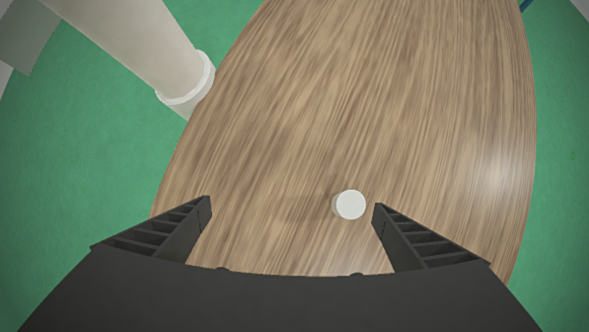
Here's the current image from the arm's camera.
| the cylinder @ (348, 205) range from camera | 0.21 metres |
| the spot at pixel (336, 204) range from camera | 0.22 metres |
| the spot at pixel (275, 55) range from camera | 0.30 metres |
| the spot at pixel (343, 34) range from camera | 0.30 metres |
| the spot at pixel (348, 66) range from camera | 0.29 metres |
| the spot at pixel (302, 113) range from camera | 0.28 metres |
